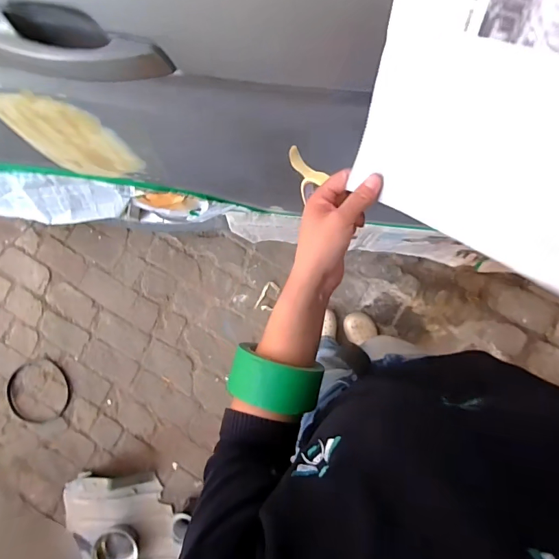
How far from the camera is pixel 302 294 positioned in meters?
0.396

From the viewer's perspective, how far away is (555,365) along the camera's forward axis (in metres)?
1.416

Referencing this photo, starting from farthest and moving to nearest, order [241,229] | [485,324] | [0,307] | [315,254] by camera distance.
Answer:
1. [0,307]
2. [485,324]
3. [241,229]
4. [315,254]

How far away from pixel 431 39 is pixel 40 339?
67.98 inches

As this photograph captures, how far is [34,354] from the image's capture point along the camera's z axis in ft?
5.135

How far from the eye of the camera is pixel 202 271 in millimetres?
1520

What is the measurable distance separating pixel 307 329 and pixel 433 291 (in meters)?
1.170

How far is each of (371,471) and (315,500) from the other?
3.8 centimetres

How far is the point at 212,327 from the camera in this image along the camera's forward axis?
60.02 inches

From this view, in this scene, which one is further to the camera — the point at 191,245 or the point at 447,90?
the point at 191,245

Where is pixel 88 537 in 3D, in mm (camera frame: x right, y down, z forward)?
(-715, 967, 1405)

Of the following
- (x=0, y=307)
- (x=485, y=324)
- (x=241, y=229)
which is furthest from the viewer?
(x=0, y=307)

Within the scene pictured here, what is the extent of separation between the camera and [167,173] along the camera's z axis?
0.680 meters

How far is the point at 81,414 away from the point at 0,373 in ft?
1.292

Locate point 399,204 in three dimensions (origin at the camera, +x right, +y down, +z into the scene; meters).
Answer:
(0.115, -0.073, 0.398)

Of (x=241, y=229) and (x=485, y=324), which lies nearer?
(x=241, y=229)

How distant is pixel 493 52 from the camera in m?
0.293

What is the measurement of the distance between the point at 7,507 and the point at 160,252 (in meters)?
1.315

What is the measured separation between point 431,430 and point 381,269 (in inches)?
48.01

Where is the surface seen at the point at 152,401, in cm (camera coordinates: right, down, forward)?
(-49.9, 48.0, 150.6)

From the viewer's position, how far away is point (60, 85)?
47.5 centimetres

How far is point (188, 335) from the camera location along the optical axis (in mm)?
1523
